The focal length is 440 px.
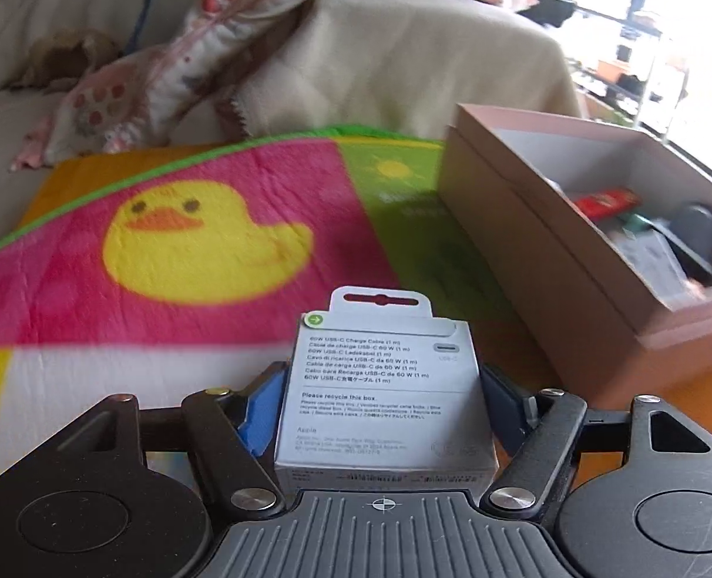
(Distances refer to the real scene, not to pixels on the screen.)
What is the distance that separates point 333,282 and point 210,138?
9.40 inches

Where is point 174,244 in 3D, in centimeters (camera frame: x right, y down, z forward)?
(-10.0, -2.4, 22.8)

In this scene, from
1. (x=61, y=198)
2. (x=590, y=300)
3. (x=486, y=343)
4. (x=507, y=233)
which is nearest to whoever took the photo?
(x=590, y=300)

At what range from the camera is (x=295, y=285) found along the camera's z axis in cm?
21.8

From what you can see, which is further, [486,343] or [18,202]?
[18,202]

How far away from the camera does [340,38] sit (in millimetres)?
321

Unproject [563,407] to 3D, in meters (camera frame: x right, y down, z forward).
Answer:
(0.045, 0.027, 0.087)

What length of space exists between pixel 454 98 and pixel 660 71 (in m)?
2.10

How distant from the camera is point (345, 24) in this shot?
12.41 inches

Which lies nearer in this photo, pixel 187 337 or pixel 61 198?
pixel 187 337

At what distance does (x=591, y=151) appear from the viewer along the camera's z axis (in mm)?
308

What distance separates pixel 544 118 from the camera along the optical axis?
0.28 meters

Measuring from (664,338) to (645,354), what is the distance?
0.42 inches

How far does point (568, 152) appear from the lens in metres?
0.30

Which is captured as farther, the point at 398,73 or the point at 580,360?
the point at 398,73

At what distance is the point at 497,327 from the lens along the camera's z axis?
0.687 feet

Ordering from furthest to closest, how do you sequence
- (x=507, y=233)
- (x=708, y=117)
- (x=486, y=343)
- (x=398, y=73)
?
(x=708, y=117) > (x=398, y=73) > (x=507, y=233) > (x=486, y=343)

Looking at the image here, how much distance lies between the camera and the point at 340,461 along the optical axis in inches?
4.32

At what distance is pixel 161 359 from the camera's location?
16.9 centimetres

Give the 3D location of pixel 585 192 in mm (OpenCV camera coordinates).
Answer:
(197, -81, 334)

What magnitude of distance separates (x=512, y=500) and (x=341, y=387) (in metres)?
0.07

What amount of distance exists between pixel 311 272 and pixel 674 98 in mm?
2300

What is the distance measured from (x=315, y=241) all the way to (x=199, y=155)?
13.6 centimetres
